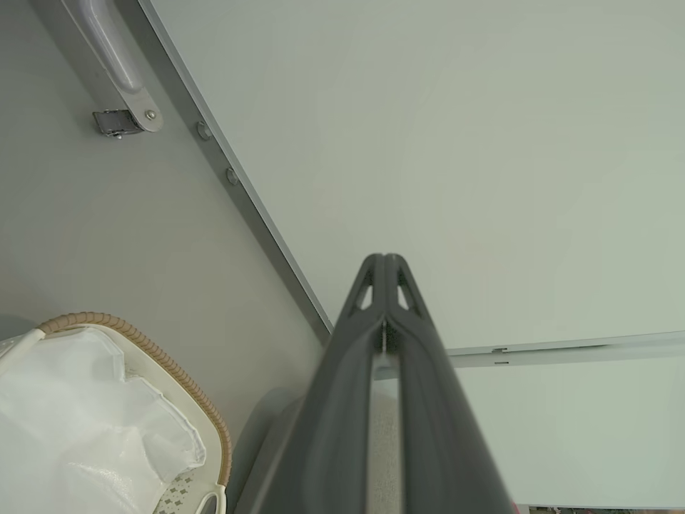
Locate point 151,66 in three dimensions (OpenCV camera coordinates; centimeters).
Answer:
(-33.9, -34.1, 62.4)

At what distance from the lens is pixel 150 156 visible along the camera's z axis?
1.973 ft

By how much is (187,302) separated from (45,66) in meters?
0.392

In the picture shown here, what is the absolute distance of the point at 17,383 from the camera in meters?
0.343

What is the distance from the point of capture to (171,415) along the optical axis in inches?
17.80

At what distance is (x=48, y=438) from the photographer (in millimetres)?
374

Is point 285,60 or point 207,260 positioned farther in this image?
point 207,260

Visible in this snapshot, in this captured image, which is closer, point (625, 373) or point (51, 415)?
point (51, 415)

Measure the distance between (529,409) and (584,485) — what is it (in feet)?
1.739

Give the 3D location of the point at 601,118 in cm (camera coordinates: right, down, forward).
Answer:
(38.5, -20.6, 46.7)

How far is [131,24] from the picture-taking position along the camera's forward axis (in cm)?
58.9

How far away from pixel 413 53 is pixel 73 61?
1.613 ft

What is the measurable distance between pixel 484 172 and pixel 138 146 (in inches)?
22.78

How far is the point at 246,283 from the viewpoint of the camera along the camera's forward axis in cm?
77.0

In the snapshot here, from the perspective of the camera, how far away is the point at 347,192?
663 mm

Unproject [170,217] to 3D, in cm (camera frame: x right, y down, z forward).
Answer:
(-29.4, -6.9, 62.2)

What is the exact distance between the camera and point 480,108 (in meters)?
0.510

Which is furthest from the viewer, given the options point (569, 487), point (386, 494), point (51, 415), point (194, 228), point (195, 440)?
point (569, 487)

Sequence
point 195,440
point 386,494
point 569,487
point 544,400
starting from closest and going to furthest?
point 195,440 < point 386,494 < point 544,400 < point 569,487

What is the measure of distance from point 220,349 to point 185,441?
22.6 centimetres

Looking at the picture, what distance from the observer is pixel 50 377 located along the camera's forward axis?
36.7 cm

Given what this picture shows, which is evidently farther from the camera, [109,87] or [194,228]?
[194,228]

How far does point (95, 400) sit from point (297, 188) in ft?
1.470
